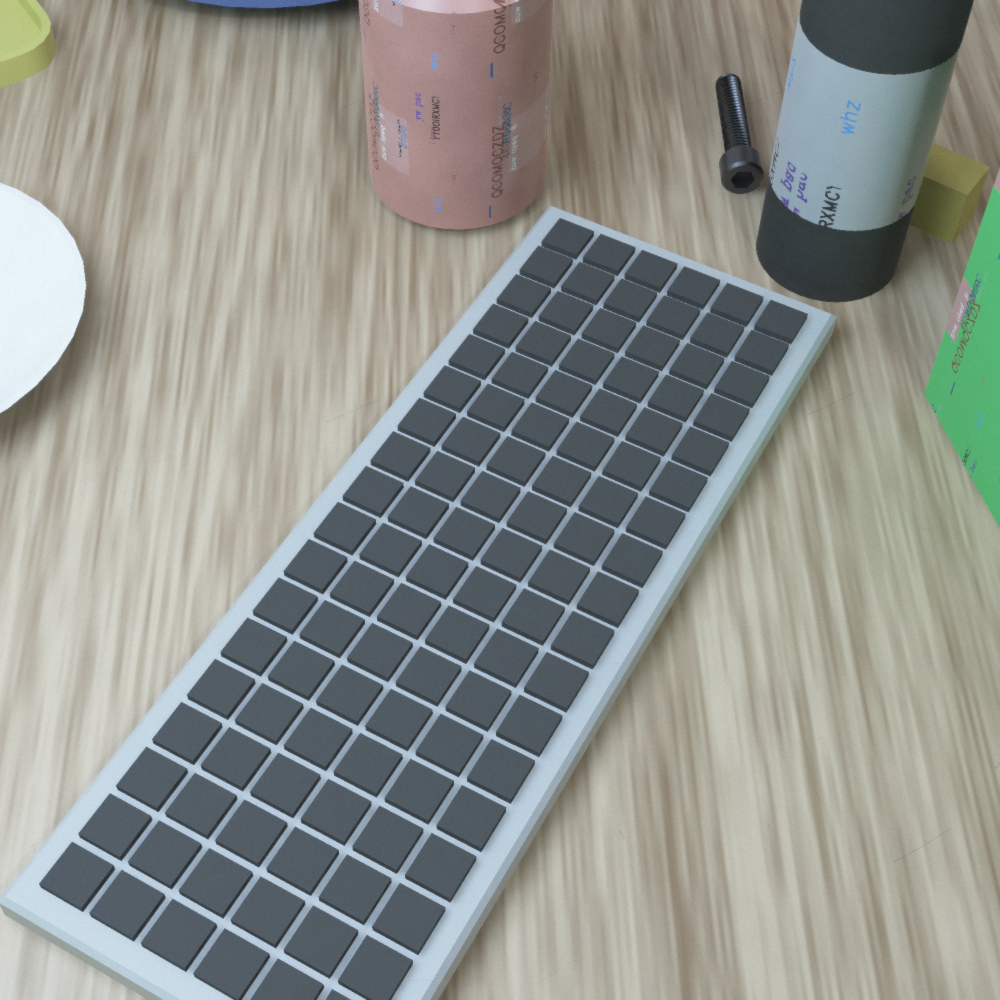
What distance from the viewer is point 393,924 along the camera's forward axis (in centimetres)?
48.5

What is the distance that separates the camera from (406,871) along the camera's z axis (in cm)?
49.9

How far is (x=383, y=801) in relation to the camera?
1.683 ft

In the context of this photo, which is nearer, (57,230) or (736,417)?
(736,417)

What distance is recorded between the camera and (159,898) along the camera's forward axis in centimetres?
48.9

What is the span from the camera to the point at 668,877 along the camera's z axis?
20.22 inches

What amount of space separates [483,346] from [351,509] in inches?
3.64

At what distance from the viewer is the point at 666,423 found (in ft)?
1.989

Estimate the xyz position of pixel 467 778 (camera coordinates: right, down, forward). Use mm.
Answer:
(-10, 89, 516)

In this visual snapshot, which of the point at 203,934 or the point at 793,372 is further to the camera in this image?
the point at 793,372

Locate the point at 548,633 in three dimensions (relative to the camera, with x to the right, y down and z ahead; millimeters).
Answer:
(16, 45, 549)

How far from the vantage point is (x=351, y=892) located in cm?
49.1

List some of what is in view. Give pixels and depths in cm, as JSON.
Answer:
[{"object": "bolt", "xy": [736, 139], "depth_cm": 70.9}, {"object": "block", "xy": [948, 193], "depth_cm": 67.5}]

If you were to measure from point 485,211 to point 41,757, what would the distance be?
0.290 metres

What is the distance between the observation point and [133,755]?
1.711ft

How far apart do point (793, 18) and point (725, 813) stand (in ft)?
1.409

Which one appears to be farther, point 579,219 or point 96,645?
point 579,219

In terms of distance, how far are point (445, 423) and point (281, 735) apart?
0.141 m
